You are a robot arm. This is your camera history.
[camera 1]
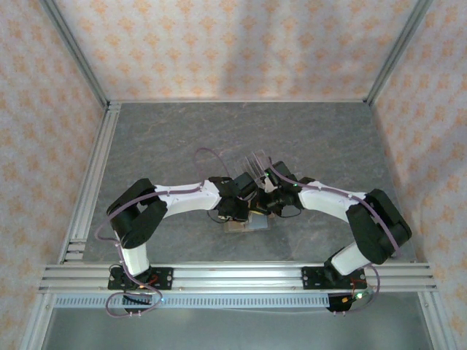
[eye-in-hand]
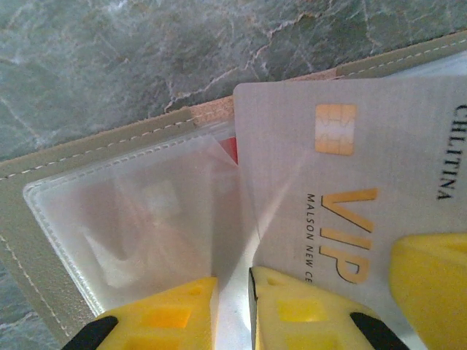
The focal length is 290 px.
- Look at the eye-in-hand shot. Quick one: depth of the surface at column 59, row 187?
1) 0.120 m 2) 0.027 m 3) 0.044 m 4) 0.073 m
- 4
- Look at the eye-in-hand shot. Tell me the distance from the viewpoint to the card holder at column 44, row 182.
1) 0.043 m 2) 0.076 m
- 2
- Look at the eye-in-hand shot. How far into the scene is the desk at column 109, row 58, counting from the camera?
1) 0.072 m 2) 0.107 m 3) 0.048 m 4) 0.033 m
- 1
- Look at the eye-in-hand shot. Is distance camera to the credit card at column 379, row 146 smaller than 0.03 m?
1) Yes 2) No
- 2
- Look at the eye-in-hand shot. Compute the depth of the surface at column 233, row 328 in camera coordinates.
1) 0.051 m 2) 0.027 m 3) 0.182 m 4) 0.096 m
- 4
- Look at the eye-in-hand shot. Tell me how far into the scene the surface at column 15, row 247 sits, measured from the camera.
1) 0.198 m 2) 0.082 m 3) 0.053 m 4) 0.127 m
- 2
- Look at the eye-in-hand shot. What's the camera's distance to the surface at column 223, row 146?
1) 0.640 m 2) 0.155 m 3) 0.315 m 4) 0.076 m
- 4
